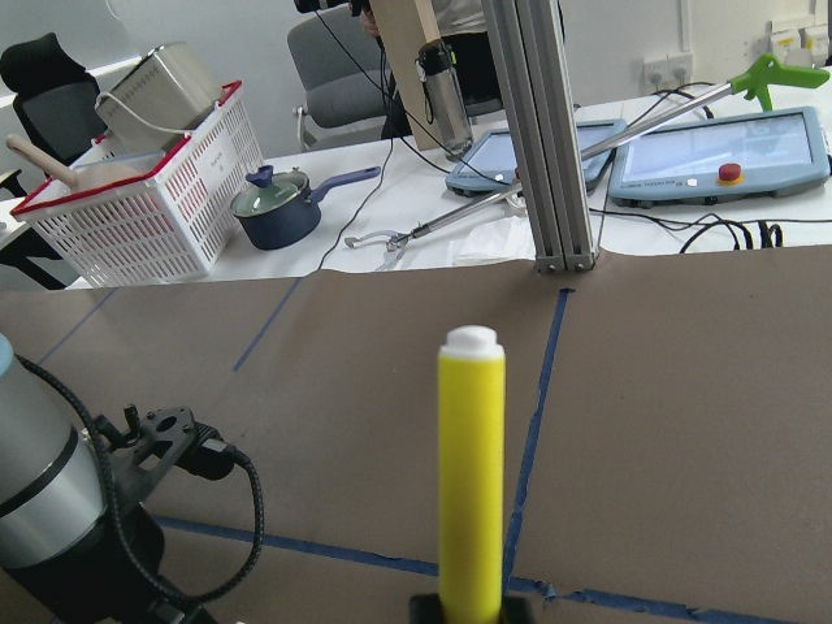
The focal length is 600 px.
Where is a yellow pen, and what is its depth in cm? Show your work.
Pixel: (472, 358)
Opposite edges: (440, 475), (502, 475)
Apparent span = 502 − 440 = 62 px
True span ≈ 1.4 cm
Distance = focal length × true span ÷ apparent span = 600 × 1.4 ÷ 62 = 13.5 cm
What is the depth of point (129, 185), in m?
1.08
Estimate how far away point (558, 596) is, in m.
0.43
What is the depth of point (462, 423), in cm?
12.9
